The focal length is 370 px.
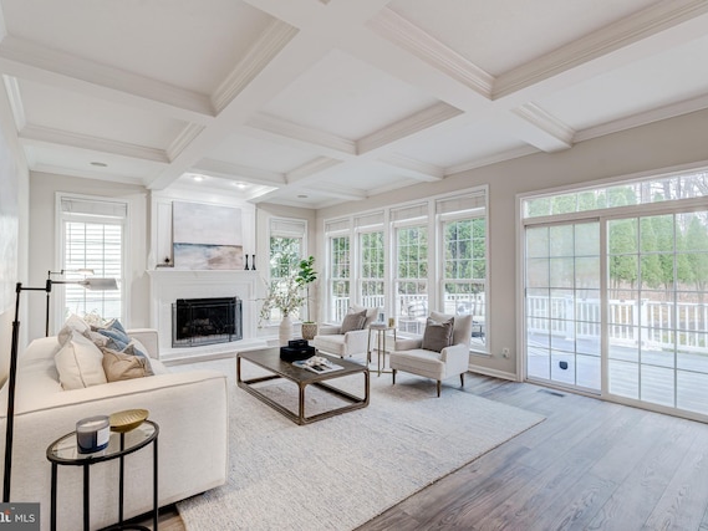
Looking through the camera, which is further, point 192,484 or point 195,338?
point 195,338

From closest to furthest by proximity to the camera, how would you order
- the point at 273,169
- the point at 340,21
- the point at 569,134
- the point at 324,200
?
the point at 340,21, the point at 569,134, the point at 273,169, the point at 324,200

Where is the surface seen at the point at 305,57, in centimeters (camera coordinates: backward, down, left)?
(-236, -132, 31)

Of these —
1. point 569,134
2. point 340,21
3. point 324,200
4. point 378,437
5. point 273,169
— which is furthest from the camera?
point 324,200

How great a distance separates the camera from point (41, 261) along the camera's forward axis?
16.2 feet

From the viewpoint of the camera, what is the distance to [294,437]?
2.95 m

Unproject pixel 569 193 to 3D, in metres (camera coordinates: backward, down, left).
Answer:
(-4.07, -0.79, -2.35)

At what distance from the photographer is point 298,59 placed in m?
2.37

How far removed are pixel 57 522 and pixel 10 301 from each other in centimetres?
186

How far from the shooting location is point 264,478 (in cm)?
237

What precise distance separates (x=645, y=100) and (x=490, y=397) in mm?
3087

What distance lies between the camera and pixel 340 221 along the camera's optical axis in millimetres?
7182

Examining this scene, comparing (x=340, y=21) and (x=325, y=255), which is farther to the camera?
(x=325, y=255)

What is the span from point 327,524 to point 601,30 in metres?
3.30

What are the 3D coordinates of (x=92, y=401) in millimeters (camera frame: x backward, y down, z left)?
(-1834, 671, 1292)

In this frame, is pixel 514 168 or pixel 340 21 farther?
pixel 514 168

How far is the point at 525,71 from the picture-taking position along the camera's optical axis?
2.71 m

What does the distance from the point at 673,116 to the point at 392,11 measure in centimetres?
290

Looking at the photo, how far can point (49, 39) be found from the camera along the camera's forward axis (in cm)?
239

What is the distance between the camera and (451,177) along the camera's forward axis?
17.1 feet

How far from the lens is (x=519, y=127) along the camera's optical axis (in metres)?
3.48

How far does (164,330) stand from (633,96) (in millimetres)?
6363

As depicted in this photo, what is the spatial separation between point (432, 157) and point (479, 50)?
7.30 feet
